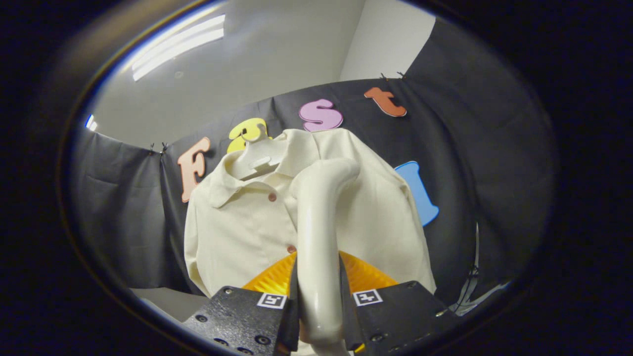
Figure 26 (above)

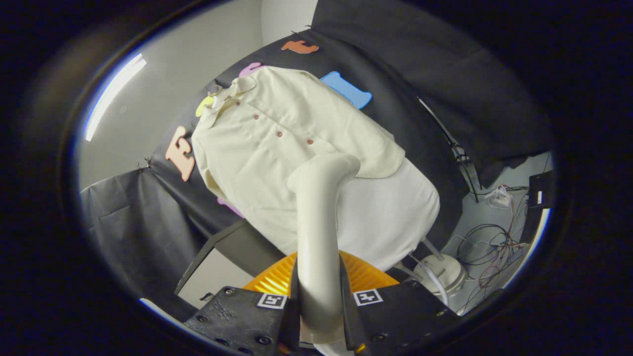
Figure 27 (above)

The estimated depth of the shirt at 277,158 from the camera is 14.4 in.
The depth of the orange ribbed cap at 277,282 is 3.5 in.
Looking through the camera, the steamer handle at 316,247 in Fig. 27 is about 4.1 in away.
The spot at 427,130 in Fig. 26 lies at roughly 24.4 in from the camera.
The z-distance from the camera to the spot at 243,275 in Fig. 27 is 9.3 in.
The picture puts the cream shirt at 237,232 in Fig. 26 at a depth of 9.1 in.
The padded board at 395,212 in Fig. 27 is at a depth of 12.5 in.
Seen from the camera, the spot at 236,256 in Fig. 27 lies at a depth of 9.4 in.
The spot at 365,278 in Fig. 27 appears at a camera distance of 3.5 in.
